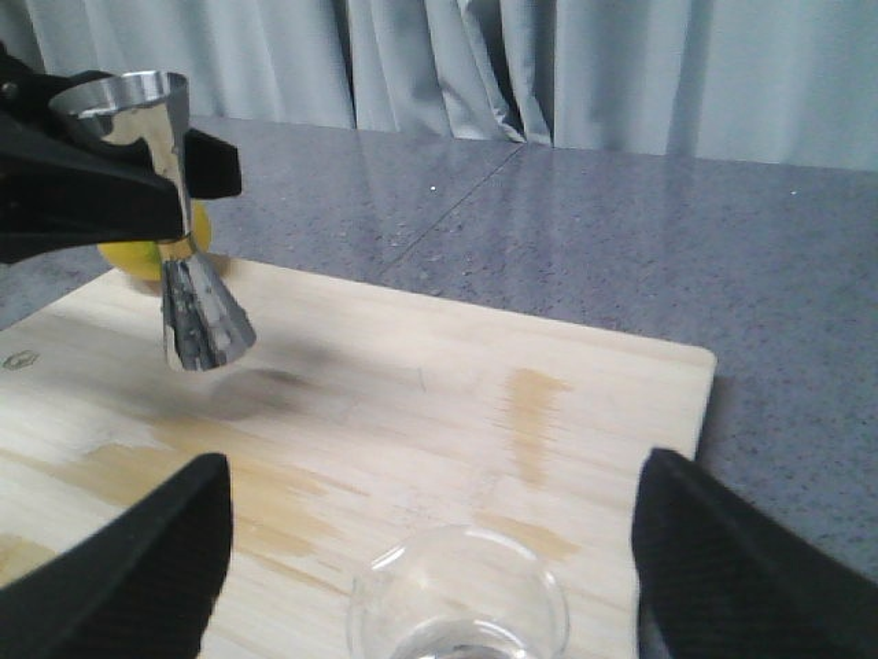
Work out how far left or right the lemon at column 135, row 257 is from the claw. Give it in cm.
left by 17.3 centimetres

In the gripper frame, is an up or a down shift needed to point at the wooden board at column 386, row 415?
down

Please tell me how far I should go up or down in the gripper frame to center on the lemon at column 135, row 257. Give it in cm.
down by 3.4 centimetres

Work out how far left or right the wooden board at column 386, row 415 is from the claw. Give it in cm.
left by 2.4 centimetres

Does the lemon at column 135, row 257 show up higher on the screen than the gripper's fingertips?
yes

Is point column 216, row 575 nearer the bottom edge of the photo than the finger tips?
yes

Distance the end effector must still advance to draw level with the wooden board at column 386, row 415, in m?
about 0.168 metres

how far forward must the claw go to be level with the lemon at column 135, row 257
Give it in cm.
about 27.7 centimetres

